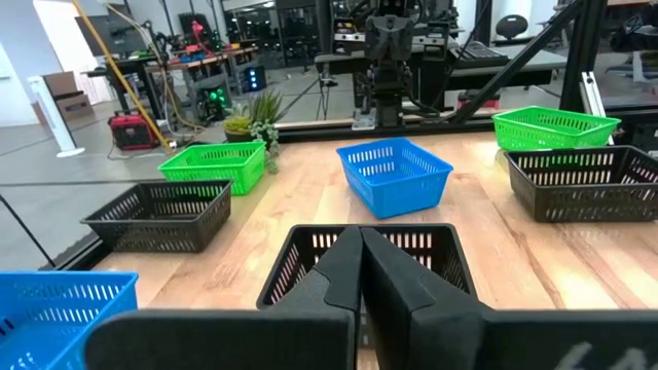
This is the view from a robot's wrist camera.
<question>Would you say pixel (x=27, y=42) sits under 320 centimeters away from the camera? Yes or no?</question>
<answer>no</answer>
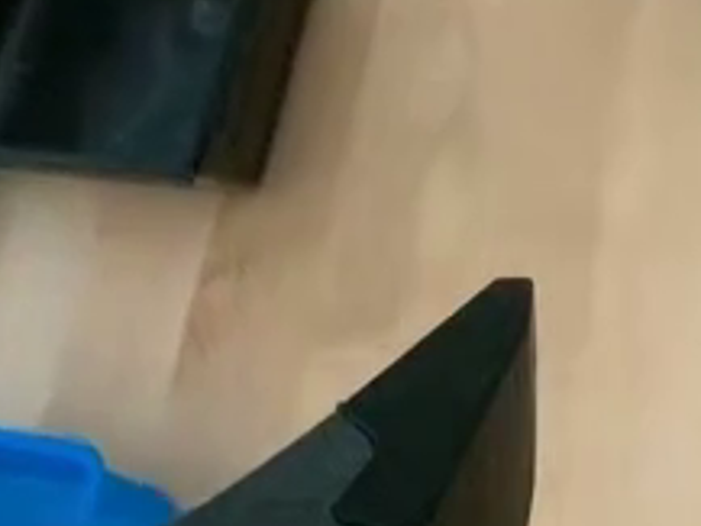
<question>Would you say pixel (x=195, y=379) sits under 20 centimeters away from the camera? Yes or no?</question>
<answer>no</answer>
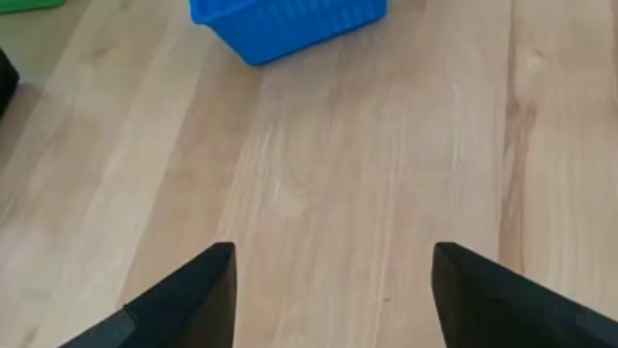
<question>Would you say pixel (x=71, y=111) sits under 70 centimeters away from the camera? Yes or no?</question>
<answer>yes</answer>
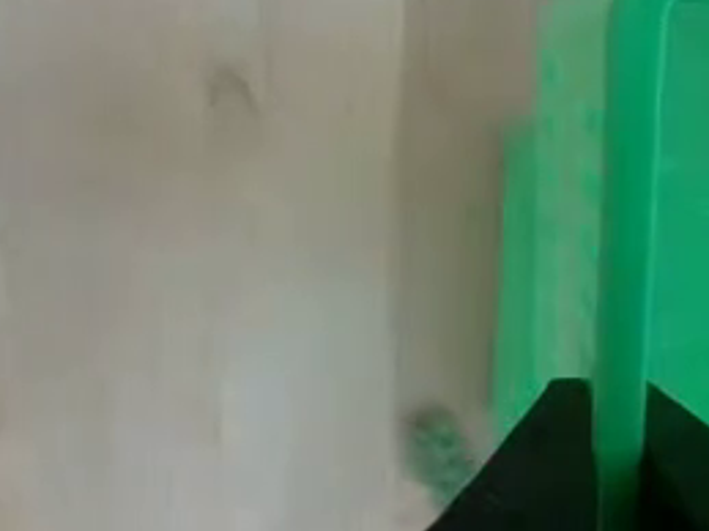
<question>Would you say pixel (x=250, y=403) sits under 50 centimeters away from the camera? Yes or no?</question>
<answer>yes</answer>
